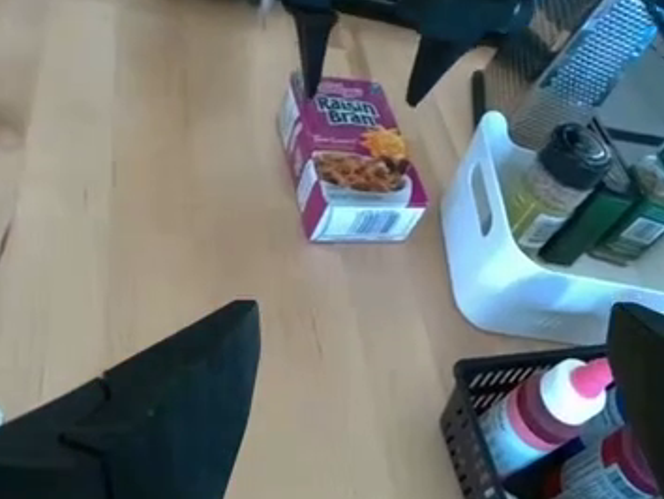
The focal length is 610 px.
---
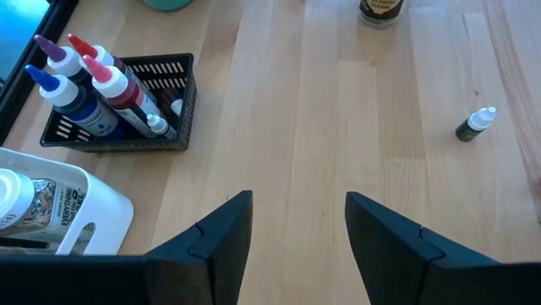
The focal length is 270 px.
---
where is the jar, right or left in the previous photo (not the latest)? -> right
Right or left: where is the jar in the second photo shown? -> left
